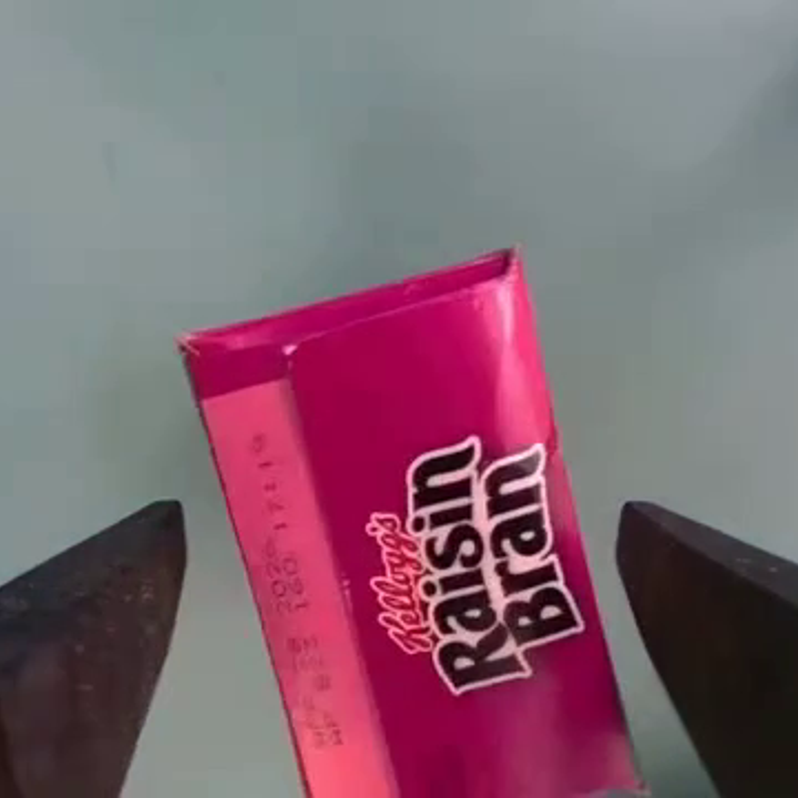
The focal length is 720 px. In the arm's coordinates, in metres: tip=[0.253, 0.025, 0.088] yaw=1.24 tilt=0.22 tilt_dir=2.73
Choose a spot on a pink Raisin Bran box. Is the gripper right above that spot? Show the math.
Pink Raisin Bran box: pixel (411, 557)
Where the gripper would land: (405, 531)
Offset right in the image ≈ -0.003 m
Offset up in the image ≈ 0.004 m
Image right, in the arm's axes = (cos(yaw), sin(yaw)) = (cos(1.24), sin(1.24)) = (0.325, 0.946)
Image up, in the arm's axes = (-sin(yaw), cos(yaw)) = (-0.946, 0.325)
Move = offset right × image right + offset up × image up = -0.003 × (0.325, 0.946) + 0.004 × (-0.946, 0.325) = (-0.005, -0.002) m
Target = tip + move = (0.253, 0.025) + (-0.005, -0.002) = (0.248, 0.023) m
Distance to move = √((-0.005)² + (-0.002)²) = 0.005 m
Lined up (within 0.02 m)? 0.005 < 0.02, so yes
